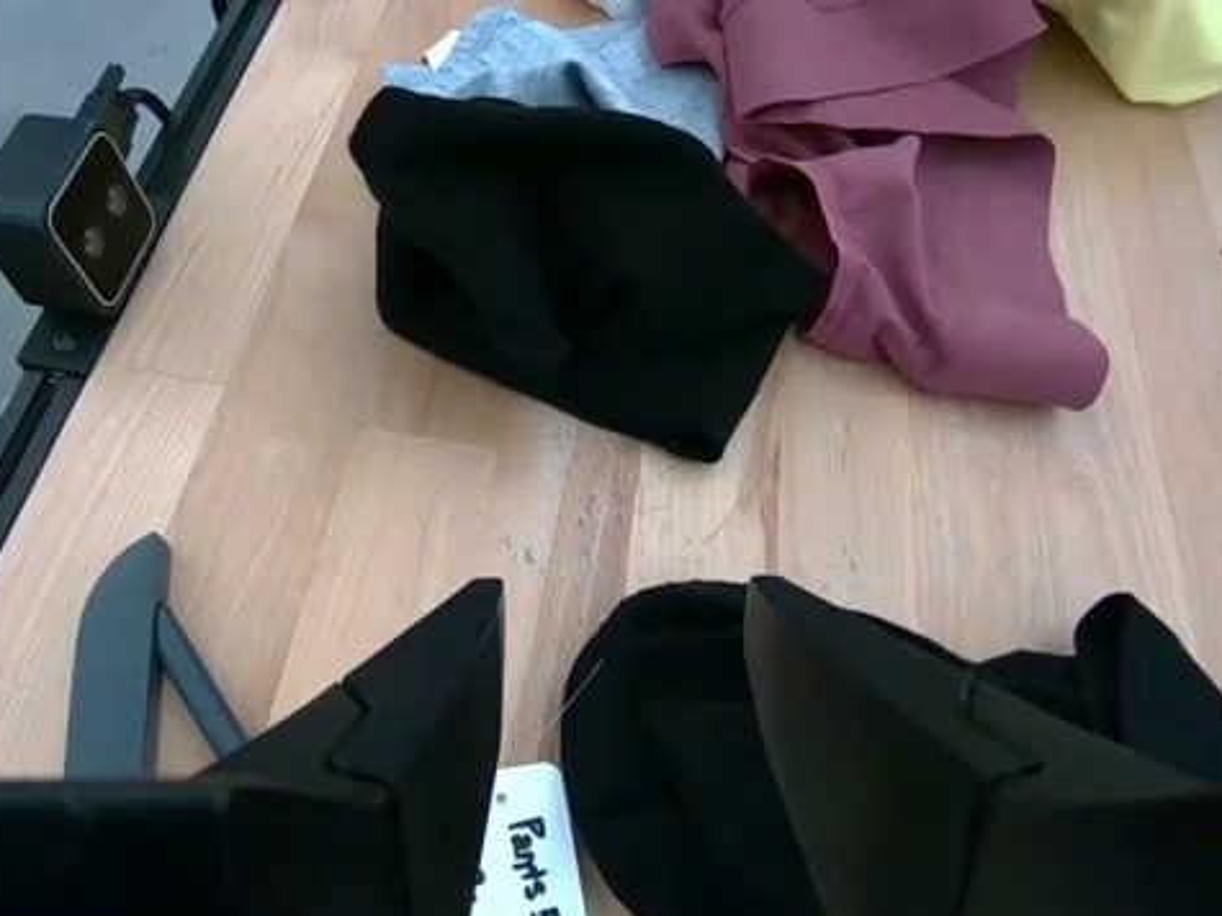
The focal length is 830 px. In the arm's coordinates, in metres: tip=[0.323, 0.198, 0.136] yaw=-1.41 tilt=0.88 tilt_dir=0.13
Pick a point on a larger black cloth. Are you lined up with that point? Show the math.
Larger black cloth: pixel (680, 747)
Going straight down, the gripper lands at: (564, 767)
Error right in the image ≈ 0.028 m
Error up in the image ≈ 0.003 m
Image right, in the arm's axes = (cos(yaw), sin(yaw)) = (cos(-1.41), sin(-1.41)) = (0.160, -0.987)
Image up, in the arm's axes = (-sin(yaw), cos(yaw)) = (0.987, 0.160)
Move = error right × image right + error up × image up = 0.028 × (0.160, -0.987) + 0.003 × (0.987, 0.160) = (0.007, -0.027) m
New position = tip + move = (0.323, 0.198) + (0.007, -0.027) = (0.330, 0.171) m
Distance to move = √(0.007² + (-0.027)²) = 0.028 m
Lined up (within 0.02 m)? 0.028 ≥ 0.02, so no
